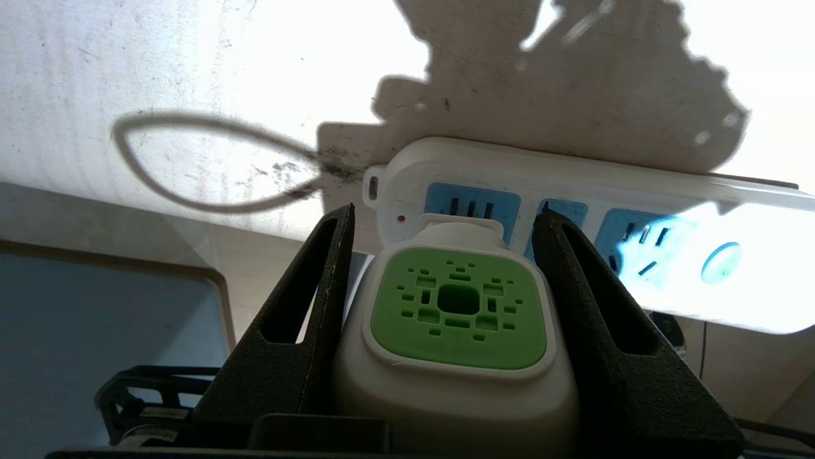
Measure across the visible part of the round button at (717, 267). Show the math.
Physical size ~ 2.2 cm
Opposite edges: (705, 282), (738, 244)
Size in pixels = sqrt((738 - 705)**2 + (282 - 244)**2) = 50 px
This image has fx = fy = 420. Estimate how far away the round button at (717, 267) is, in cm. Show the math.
Depth = focal length * physical size / size in pixels = 420 * 2.2 / 50 = 18.5 cm
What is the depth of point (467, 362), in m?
0.073
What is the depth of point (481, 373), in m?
0.072
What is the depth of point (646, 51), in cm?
15.5
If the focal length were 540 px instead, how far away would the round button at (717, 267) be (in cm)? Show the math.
Depth = focal length * physical size / size in pixels = 540 * 2.2 / 50 = 23.8 cm
